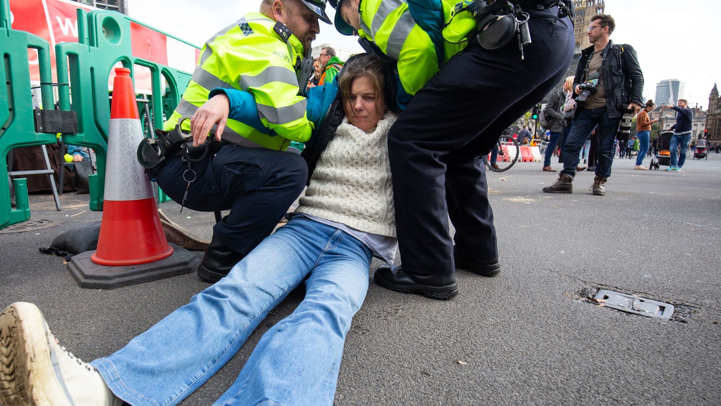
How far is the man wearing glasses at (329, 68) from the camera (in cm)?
239.5
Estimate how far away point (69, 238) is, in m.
2.373
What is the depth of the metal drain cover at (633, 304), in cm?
164.9
